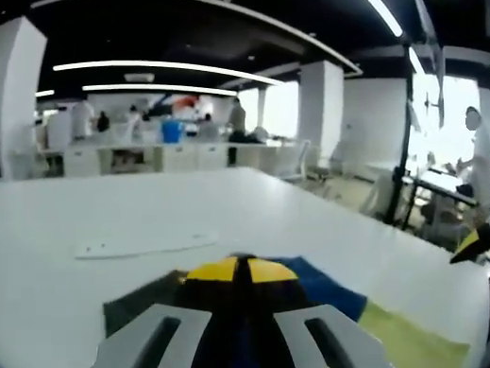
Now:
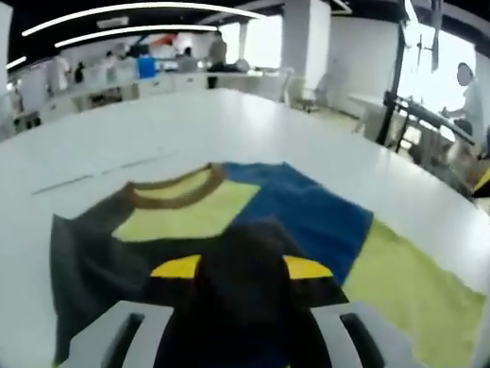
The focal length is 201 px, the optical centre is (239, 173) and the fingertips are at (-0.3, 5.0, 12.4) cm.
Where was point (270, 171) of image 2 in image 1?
[289, 265]
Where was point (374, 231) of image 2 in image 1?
[367, 312]
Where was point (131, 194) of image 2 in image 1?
[174, 283]
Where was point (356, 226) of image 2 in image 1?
[351, 310]
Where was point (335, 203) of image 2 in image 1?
[335, 292]
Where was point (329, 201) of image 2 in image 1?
[331, 290]
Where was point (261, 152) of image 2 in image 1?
[279, 242]
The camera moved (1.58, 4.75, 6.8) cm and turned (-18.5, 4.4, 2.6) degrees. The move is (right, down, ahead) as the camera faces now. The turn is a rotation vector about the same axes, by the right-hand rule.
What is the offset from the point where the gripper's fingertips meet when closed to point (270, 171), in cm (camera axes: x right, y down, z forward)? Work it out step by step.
Same point in image 1: (289, 265)
Lens distortion: too large to triangulate
Depth by eye ≈ 28.1 cm
Right of the camera = (x - centre x) · depth / focal length = (270 - 239) · 28.1 / 201 = 4.3 cm
Down from the camera = (y - centre y) · depth / focal length = (171 - 173) · 28.1 / 201 = -0.3 cm
From the fingertips = (right, down, depth) - fingertips = (4.3, -0.3, 28.1) - (-0.3, 5.0, 12.4) = (4.6, -5.3, 15.7) cm
Is that point where the fingertips would close? no
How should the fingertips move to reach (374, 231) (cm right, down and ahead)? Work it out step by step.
Same point in image 1: (367, 312)
Lens distortion: too large to triangulate
Depth by eye ≈ 17.7 cm
Right of the camera ≈ 14.7 cm
Down from the camera ≈ 6.3 cm
From the fingertips = (right, down, depth) - fingertips = (14.7, 6.3, 17.7) - (-0.3, 5.0, 12.4) = (15.0, 1.3, 5.3) cm
Is that point where the fingertips would close? no
